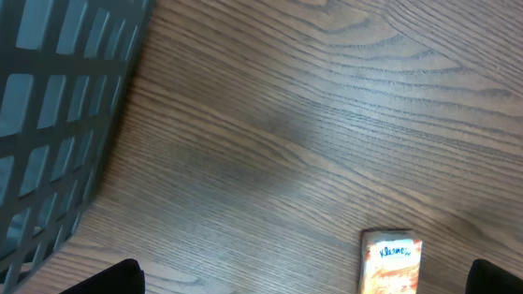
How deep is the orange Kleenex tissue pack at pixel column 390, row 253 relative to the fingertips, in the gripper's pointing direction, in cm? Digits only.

14.5

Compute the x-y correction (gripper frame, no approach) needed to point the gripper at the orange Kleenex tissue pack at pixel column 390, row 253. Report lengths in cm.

right 8.4, down 11.9

